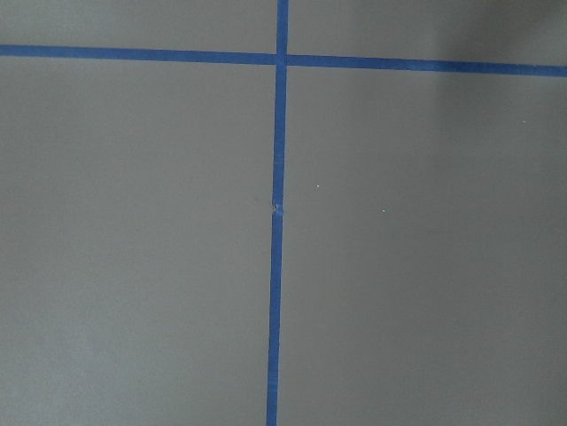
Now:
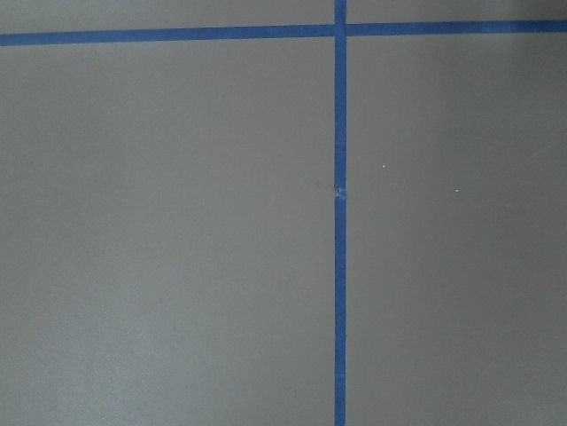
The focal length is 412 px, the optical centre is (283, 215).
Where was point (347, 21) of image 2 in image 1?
[288, 52]
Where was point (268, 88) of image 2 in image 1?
[213, 108]
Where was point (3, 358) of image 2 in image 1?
out of view
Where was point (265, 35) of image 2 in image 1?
[211, 59]
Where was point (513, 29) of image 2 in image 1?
[435, 68]
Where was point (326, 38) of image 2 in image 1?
[268, 66]
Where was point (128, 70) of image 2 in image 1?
[79, 84]
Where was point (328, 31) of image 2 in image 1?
[270, 60]
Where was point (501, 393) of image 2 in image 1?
[422, 401]
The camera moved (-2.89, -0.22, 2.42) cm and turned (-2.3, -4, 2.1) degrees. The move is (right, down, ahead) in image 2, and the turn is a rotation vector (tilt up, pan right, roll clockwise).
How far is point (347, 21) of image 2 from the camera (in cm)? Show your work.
Same point in image 1: (288, 52)
Lens distortion: small
Corrected for the turn = (288, 52) rotated by (2.3, 4, -2.1) degrees = (311, 31)
Shift in x = 311 - 347 = -36 px
Pixels from centre = 311 - 283 = 28 px
Depth = (focal length * move right - pixels from centre * move ahead) / shift = (412 * (-2.89) - 28 * 2.42) / (-36) = (-1190.68 - 67.76) / (-36) = -1258.44 / (-36) = 35.0 cm
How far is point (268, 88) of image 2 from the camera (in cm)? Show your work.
Same point in image 1: (213, 108)
Lens distortion: small
Corrected for the turn = (213, 108) rotated by (2.3, 4, -2.1) degrees = (238, 93)
Shift in x = 238 - 268 = -30 px
Pixels from centre = 238 - 283 = -45 px
Depth = (focal length * move right - pixels from centre * move ahead) / shift = (412 * (-2.89) - (-45) * 2.42) / (-30) = (-1190.68 - (-108.9)) / (-30) = -1081.78 / (-30) = 36.1 cm
